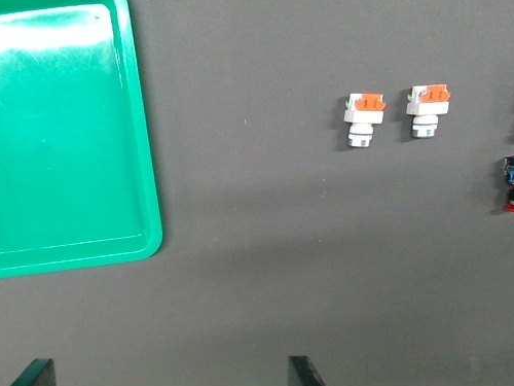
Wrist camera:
Q1. Is the tray at <15, 73> at a distance of less than 10 inches from the tips of the gripper fingers?
A1. Nope.

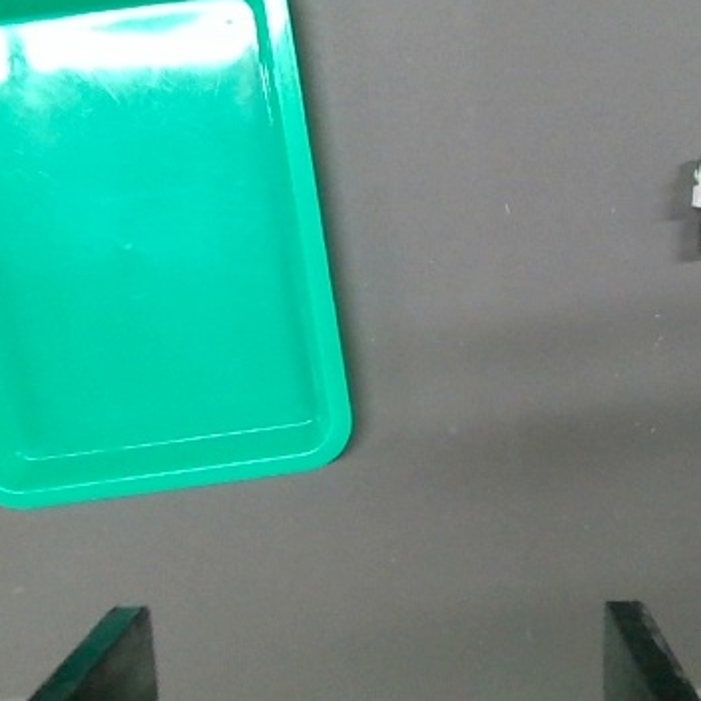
Q2. Is the tray at <80, 130> at a distance of less than 9 inches from the tips of the gripper fingers?
A2. Nope.

